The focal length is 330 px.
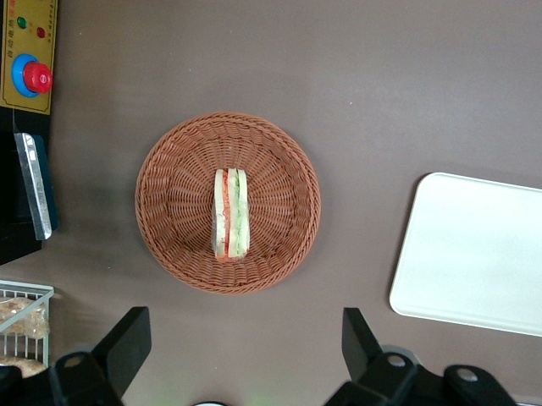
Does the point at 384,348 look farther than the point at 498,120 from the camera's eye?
Yes

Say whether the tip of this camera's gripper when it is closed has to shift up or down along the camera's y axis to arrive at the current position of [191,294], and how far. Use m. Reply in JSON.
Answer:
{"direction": "down", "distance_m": 0.110}

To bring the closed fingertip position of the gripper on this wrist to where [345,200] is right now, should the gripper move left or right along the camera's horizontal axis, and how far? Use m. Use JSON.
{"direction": "right", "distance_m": 0.136}

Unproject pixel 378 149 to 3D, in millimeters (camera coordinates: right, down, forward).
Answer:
(178, -98, 552)

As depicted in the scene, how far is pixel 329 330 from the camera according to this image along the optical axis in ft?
2.025

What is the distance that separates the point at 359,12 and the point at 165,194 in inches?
16.94

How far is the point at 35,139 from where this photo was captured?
49.3 cm

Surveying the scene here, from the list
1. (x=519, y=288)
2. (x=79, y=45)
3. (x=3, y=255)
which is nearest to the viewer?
(x=3, y=255)

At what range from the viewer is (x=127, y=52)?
529 millimetres

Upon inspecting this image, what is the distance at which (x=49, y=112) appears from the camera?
539 mm

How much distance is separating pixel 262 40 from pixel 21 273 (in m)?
0.602

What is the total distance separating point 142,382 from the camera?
64.6cm

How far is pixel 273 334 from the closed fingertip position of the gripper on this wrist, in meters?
0.495

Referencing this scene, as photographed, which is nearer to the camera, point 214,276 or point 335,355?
point 214,276

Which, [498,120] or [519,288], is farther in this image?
[519,288]

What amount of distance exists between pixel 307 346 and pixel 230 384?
0.173 meters

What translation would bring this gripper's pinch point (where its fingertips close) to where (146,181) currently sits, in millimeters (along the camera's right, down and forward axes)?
(-190, -94, 357)

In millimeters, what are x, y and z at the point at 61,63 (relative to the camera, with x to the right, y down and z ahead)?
(-347, -235, 534)

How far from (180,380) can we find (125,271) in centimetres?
24.5

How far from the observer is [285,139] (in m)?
0.498

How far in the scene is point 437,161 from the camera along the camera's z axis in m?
0.553

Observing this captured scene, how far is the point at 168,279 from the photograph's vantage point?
60.3 centimetres

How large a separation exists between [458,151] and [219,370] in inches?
23.36

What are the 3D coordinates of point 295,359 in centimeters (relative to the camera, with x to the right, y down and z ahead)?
(4.2, 29.2, 63.1)

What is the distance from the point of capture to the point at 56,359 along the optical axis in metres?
0.639

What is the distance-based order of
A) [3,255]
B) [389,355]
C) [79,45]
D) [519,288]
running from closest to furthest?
1. [389,355]
2. [3,255]
3. [79,45]
4. [519,288]

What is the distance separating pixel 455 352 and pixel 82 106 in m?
0.805
